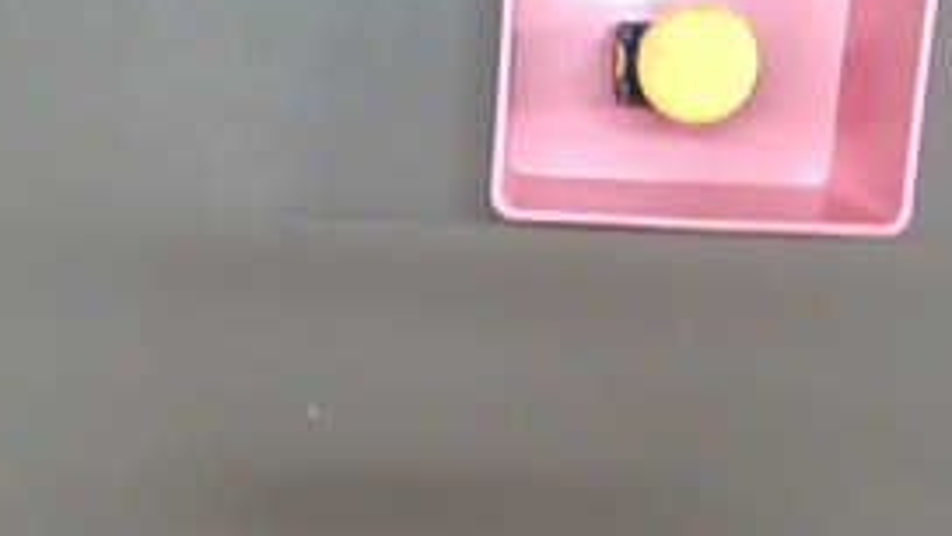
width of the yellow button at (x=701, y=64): 0.040 m
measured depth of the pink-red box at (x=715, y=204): 0.504 m
